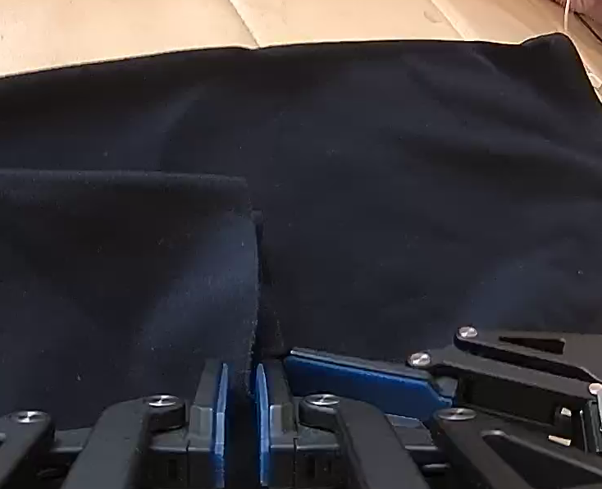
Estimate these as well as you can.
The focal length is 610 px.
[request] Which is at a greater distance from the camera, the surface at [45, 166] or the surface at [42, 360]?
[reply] The surface at [45, 166].
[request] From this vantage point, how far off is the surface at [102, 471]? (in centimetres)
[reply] 8 centimeters.
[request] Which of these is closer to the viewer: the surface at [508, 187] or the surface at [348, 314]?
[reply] The surface at [348, 314].
